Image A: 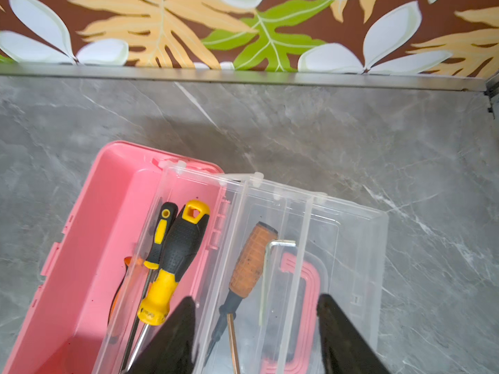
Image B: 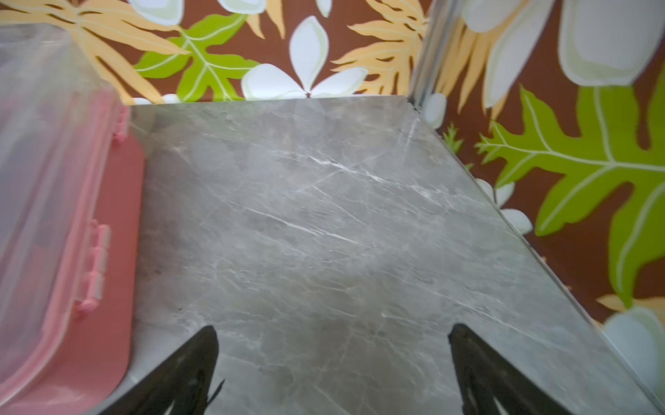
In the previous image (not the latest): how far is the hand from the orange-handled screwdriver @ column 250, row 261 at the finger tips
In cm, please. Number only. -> 12.1
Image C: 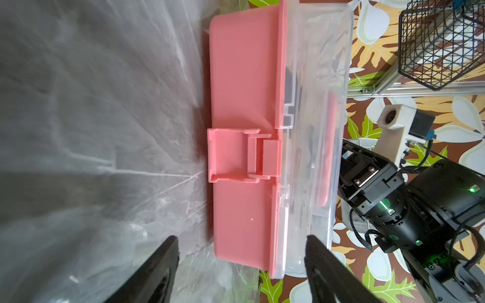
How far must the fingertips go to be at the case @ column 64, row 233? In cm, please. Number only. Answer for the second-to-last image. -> 16.1
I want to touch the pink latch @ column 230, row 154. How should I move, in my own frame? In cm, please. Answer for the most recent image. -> left 0.8, then up 1.1, then forward 8.1
